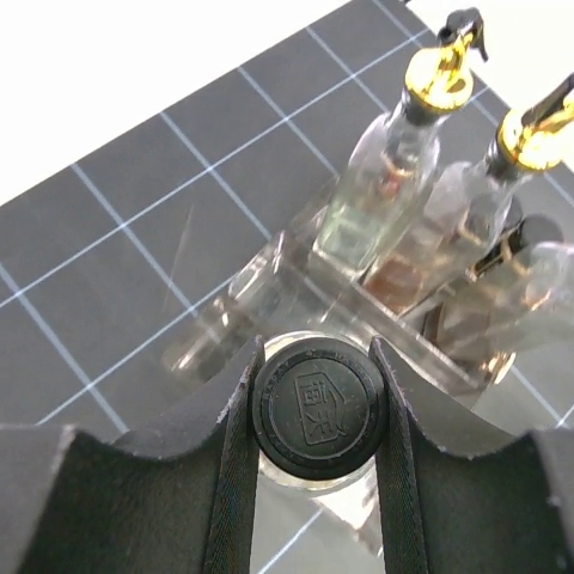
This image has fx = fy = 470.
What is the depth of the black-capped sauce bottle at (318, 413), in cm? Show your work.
True size ≈ 3.1 cm
Edges: (251, 413), (386, 413)
Apparent size = 386 - 251 = 135 px
Depth = focal length * true size / apparent size = 470 * 3.1 / 135 = 10.8 cm
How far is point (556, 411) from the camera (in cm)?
47.5
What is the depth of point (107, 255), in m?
0.443
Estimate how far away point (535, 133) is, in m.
0.228
